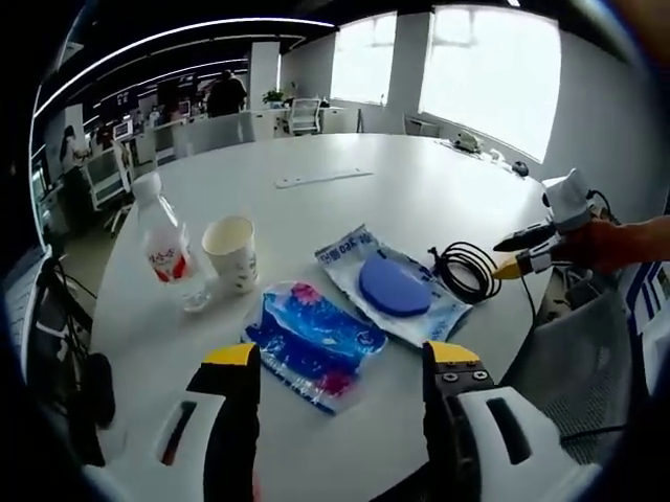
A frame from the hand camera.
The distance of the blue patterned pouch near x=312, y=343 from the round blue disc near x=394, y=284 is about 14 cm.
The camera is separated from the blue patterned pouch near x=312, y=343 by 20 cm.
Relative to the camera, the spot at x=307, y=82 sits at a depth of 435 cm.
